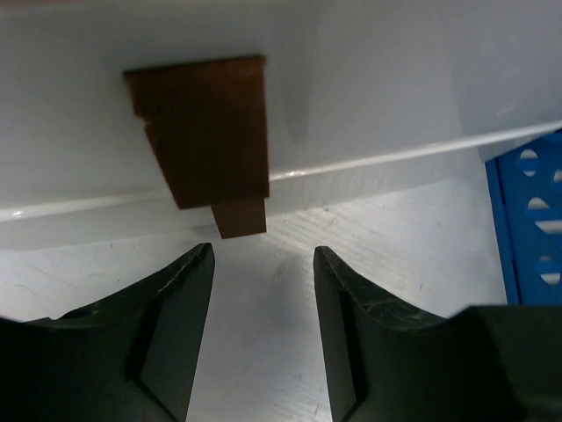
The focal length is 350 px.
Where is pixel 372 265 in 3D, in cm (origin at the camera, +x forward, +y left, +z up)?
(18.5, -5.3, -2.8)

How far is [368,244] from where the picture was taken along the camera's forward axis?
18.6cm

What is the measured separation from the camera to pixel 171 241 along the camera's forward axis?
0.18 m

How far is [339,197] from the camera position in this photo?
7.09 inches

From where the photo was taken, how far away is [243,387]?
0.562ft

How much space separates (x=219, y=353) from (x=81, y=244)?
9.1 cm

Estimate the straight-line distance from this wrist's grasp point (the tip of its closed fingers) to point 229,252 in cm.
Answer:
3.7

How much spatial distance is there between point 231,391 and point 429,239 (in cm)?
13.1

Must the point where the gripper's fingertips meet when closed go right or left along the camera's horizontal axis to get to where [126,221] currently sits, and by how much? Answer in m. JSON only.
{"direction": "left", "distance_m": 0.067}

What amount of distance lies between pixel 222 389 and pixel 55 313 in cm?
9.2

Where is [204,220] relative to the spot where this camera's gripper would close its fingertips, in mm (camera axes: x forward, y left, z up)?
(29, 31, 14)

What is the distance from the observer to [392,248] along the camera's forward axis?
7.36 inches

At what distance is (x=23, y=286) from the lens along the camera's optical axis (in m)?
0.17

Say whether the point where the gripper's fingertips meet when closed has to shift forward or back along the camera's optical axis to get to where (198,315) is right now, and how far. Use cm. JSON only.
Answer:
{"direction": "back", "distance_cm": 2.5}

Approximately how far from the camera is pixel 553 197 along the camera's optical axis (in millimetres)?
158

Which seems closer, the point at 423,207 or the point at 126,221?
the point at 126,221

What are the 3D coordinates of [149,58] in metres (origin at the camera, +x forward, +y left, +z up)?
(0.046, 0.017, 0.021)

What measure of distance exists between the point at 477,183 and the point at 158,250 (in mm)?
181

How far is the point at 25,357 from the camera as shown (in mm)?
44

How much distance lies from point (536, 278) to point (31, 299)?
25.3 cm

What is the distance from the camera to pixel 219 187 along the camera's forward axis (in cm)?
7.1

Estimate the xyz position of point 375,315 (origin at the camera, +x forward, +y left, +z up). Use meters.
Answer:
(0.074, -0.022, -0.022)

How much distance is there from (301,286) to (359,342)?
0.12 m

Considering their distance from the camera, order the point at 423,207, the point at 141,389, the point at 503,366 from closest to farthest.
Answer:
the point at 503,366 < the point at 141,389 < the point at 423,207

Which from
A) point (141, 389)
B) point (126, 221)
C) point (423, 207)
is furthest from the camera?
point (423, 207)

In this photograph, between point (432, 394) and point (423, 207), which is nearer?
point (432, 394)

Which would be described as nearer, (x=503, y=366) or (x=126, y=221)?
(x=503, y=366)
